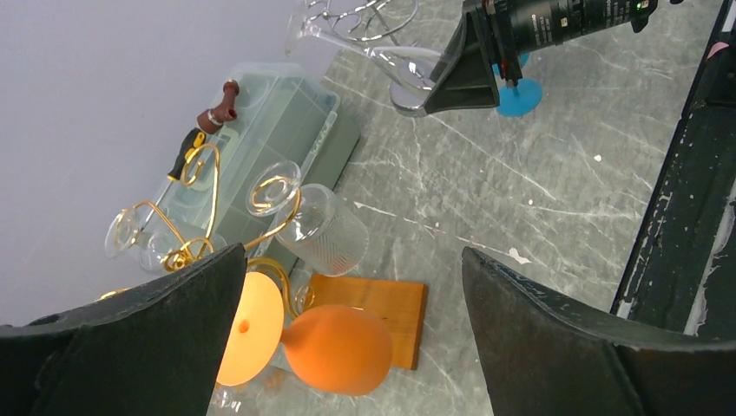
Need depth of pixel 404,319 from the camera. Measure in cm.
54.2 centimetres
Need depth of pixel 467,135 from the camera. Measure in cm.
63.9 centimetres
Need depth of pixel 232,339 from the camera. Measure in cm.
25.9 centimetres
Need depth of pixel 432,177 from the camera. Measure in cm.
63.9 centimetres
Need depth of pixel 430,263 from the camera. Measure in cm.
57.9 centimetres
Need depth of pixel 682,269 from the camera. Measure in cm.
42.0 centimetres
